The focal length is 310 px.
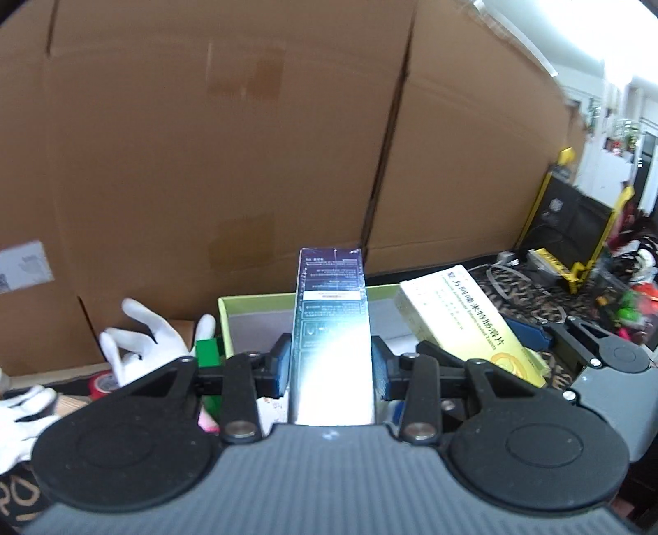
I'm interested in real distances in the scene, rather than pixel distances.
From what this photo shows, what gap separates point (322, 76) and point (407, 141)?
144 millimetres

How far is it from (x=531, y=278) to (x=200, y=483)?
2.442 feet

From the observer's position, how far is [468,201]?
0.481 m

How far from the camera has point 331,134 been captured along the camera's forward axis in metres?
0.292

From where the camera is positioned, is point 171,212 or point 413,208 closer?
point 171,212

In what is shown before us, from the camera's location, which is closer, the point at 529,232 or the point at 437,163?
the point at 437,163

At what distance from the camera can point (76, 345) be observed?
23.9cm

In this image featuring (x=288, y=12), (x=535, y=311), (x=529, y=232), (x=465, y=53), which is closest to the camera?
(x=288, y=12)

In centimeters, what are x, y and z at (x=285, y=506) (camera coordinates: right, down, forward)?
(-0.8, 4.1, 4.0)

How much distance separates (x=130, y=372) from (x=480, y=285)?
576 mm

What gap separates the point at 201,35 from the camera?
0.569 feet

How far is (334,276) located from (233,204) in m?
0.159

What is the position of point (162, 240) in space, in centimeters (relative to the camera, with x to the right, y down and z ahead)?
(-15.5, -2.4, 25.2)

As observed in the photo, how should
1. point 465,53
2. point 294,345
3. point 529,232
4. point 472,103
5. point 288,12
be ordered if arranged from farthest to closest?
point 529,232 > point 472,103 > point 465,53 > point 288,12 > point 294,345

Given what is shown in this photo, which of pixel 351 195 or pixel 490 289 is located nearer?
pixel 351 195

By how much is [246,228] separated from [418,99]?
0.250m

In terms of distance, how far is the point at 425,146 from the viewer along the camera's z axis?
1.200 feet

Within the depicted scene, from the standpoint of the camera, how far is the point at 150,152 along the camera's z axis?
206mm

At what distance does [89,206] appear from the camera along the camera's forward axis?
0.194 metres

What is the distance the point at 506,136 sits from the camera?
0.448 m

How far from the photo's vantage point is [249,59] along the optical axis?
0.678ft

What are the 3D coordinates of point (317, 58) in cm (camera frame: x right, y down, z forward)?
(-1.3, -19.3, 23.6)

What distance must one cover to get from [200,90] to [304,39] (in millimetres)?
104
